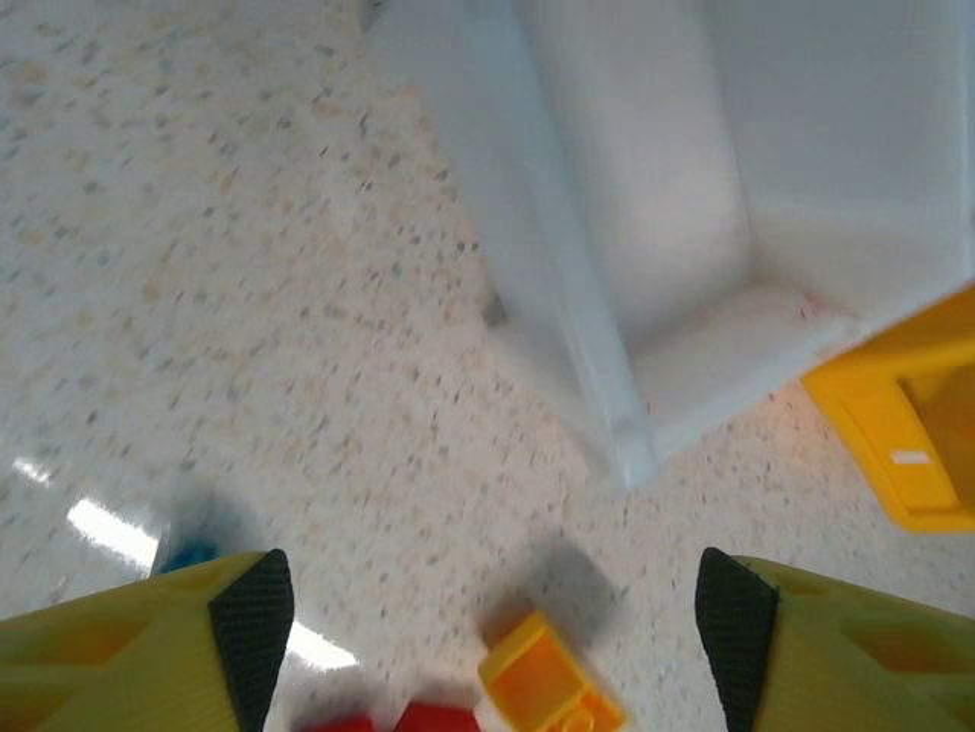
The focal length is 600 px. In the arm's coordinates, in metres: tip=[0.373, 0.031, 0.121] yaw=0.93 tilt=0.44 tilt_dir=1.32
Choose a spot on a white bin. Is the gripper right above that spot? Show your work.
White bin: pixel (671, 229)
Going straight down, the gripper lands at: (361, 377)
Error right in the picture ≈ 0.113 m
Error up in the picture ≈ 0.043 m
Picture right, in the arm's axes = (cos(yaw), sin(yaw)) = (cos(0.93), sin(0.93)) = (0.598, 0.802)
Picture up, in the arm's axes = (-sin(yaw), cos(yaw)) = (-0.802, 0.598)
Move = error right · picture right + error up · picture up = 0.113 · (0.598, 0.802) + 0.043 · (-0.802, 0.598) = (0.033, 0.116) m
New position = tip + move = (0.373, 0.031) + (0.033, 0.116) = (0.406, 0.147) m
Length of the move = √(0.033² + 0.116²) = 0.121 m
Lined up (within 0.02 m)? 0.121 ≥ 0.02, so no
